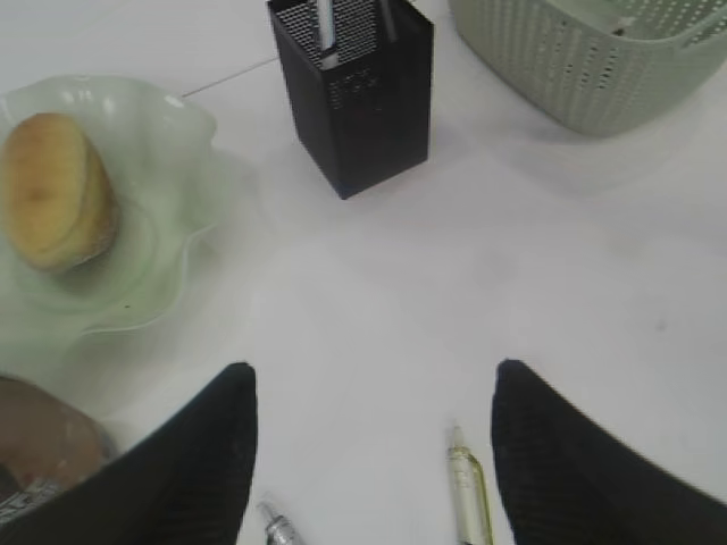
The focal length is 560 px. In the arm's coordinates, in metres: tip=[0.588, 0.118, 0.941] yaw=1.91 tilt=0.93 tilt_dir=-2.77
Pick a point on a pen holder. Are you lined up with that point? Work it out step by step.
Pen holder: at (361, 108)
Going straight down, the gripper lands at: (382, 518)
Offset right in the image: about -0.011 m
Offset up in the image: about 0.207 m
Image right, in the arm's axes = (cos(yaw), sin(yaw)) = (cos(1.91), sin(1.91)) = (-0.333, 0.943)
Image up, in the arm's axes = (-sin(yaw), cos(yaw)) = (-0.943, -0.333)
Move = offset right * image right + offset up * image up = -0.011 * (-0.333, 0.943) + 0.207 * (-0.943, -0.333) = (-0.192, -0.079) m
Target = tip + move = (0.588, 0.118) + (-0.192, -0.079) = (0.396, 0.039) m
Distance to move = sqrt((-0.192)^2 + (-0.079)^2) = 0.208 m
Lined up (within 0.02 m)? 0.208 >= 0.02, so no
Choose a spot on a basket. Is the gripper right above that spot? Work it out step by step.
Basket: at (604, 65)
Going straight down, the gripper lands at: (382, 518)
Offset right in the image: about 0.134 m
Offset up in the image: about 0.238 m
Image right, in the arm's axes = (cos(yaw), sin(yaw)) = (cos(1.91), sin(1.91)) = (-0.333, 0.943)
Image up, in the arm's axes = (-sin(yaw), cos(yaw)) = (-0.943, -0.333)
Move = offset right * image right + offset up * image up = 0.134 * (-0.333, 0.943) + 0.238 * (-0.943, -0.333) = (-0.269, 0.047) m
Target = tip + move = (0.588, 0.118) + (-0.269, 0.047) = (0.319, 0.165) m
Distance to move = sqrt((-0.269)^2 + 0.047^2) = 0.273 m
Lined up (within 0.02 m)? 0.273 >= 0.02, so no
